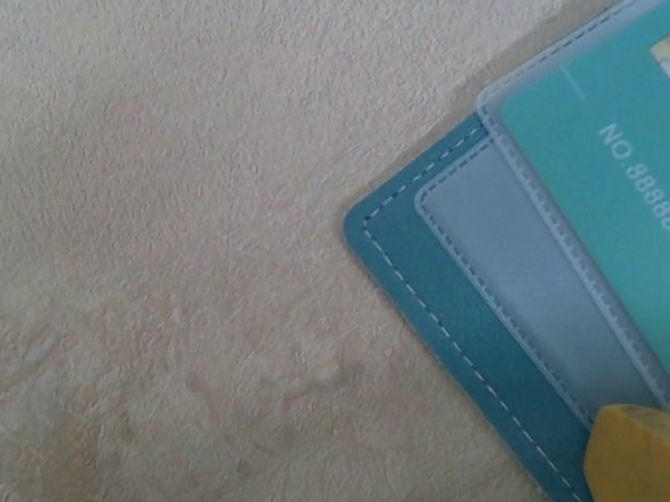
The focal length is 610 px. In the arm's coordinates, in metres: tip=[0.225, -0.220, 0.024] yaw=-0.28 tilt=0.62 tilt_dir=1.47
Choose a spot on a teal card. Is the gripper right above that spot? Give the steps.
Teal card: pixel (647, 137)
Going straight down, the gripper lands at: (290, 427)
Gap right in the picture ≈ 0.057 m
Gap up in the picture ≈ 0.047 m
Picture right, in the arm's axes = (cos(yaw), sin(yaw)) = (cos(-0.28), sin(-0.28)) = (0.961, -0.276)
Picture up, in the arm's axes = (-sin(yaw), cos(yaw)) = (0.276, 0.961)
Move = gap right × picture right + gap up × picture up = 0.057 × (0.961, -0.276) + 0.047 × (0.276, 0.961) = (0.068, 0.029) m
Goal = tip + move = (0.225, -0.220) + (0.068, 0.029) = (0.293, -0.191) m
Distance to move = √(0.068² + 0.029²) = 0.074 m
Lined up (within 0.02 m)? 0.074 ≥ 0.02, so no
